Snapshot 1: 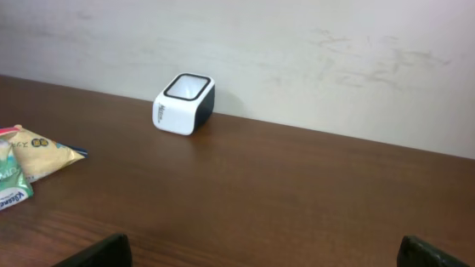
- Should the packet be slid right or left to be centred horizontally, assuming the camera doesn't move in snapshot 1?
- Right.
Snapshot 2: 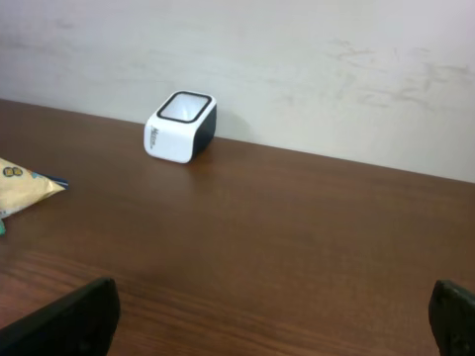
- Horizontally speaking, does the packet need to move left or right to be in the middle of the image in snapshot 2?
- Right.
